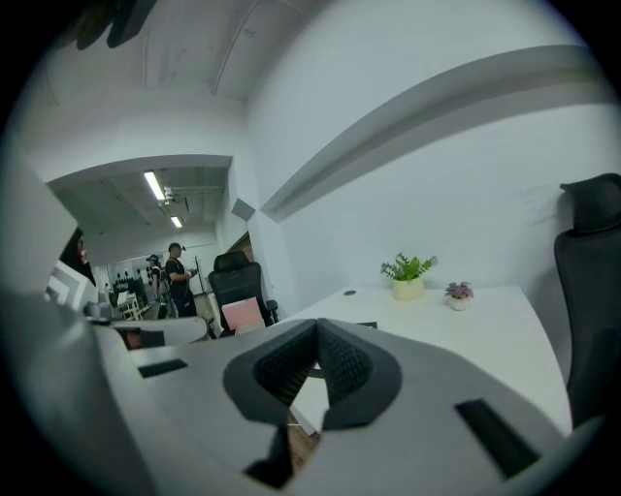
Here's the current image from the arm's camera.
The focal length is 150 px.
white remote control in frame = False
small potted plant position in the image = (408, 274)
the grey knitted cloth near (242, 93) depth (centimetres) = No grey knitted cloth visible
